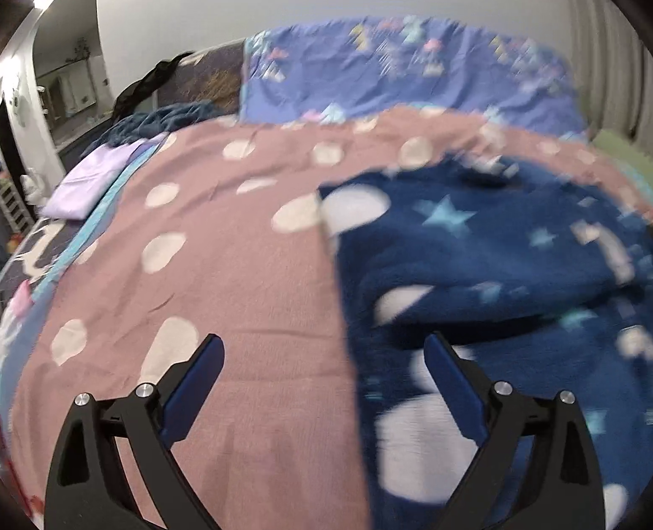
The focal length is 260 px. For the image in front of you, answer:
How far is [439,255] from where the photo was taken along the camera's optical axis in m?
0.177

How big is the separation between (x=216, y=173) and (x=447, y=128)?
1.705 feet

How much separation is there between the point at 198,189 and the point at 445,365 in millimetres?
460

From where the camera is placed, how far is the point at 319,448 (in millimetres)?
121

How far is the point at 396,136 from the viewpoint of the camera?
0.546 m

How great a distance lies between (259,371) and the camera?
0.161 m

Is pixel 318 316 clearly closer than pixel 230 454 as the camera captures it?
No

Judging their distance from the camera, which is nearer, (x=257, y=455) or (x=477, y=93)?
(x=257, y=455)

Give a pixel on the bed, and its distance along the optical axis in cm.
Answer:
[244,263], 24.4 cm

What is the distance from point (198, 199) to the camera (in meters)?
0.385

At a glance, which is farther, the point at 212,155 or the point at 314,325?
the point at 212,155

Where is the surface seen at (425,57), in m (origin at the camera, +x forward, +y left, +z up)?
(0.676, -0.369, 0.767)

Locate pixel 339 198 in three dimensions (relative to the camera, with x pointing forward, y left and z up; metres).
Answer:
(0.249, -0.013, 0.065)

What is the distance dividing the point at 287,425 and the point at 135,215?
1.454ft

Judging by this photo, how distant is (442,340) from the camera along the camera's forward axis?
0.098 metres

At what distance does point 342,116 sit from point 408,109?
0.926ft

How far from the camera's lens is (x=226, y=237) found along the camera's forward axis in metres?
0.287

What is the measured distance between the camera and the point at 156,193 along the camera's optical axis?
0.415 metres
